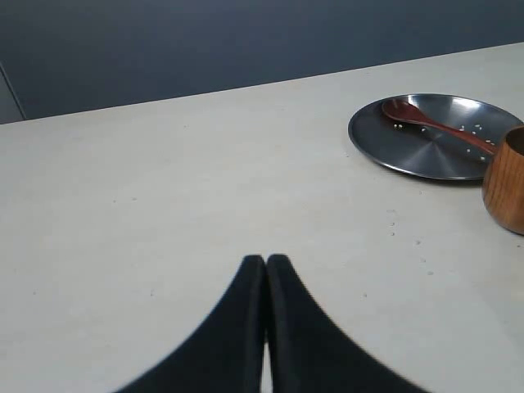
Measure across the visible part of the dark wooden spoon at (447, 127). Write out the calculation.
Real size ≈ 13.5 cm
Endpoints: (382, 104), (483, 140)
Size in pixels = √((483 − 382)² + (140 − 104)²) = 107 px
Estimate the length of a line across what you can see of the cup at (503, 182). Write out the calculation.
Real size ≈ 7.5 cm
Endpoints: (503, 139), (503, 226)
Size in pixels = 226 − 139 = 87 px
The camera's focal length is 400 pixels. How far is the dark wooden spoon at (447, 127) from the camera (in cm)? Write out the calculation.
Depth = focal length × real size / size in pixels = 400 × 13.5 / 107 = 50.5 cm
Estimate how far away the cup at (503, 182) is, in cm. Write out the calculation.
Depth = focal length × real size / size in pixels = 400 × 7.5 / 87 = 34.5 cm
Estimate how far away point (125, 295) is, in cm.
33.3
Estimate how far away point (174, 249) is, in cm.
37.3
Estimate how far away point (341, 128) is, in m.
0.534
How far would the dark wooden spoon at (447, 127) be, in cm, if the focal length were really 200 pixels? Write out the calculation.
Depth = focal length × real size / size in pixels = 200 × 13.5 / 107 = 25.2 cm
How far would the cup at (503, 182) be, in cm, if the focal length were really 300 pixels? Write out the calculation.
Depth = focal length × real size / size in pixels = 300 × 7.5 / 87 = 25.9 cm
